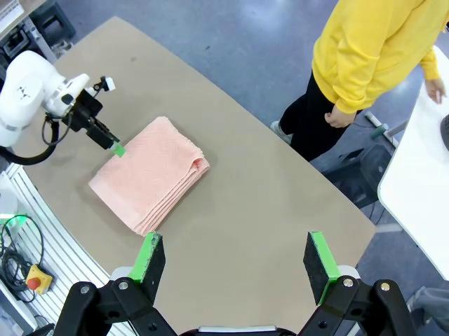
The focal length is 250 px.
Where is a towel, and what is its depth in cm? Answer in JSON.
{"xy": [151, 183], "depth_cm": 59.7}
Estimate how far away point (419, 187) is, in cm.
74.0
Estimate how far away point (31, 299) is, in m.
0.644
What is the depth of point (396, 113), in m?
1.863
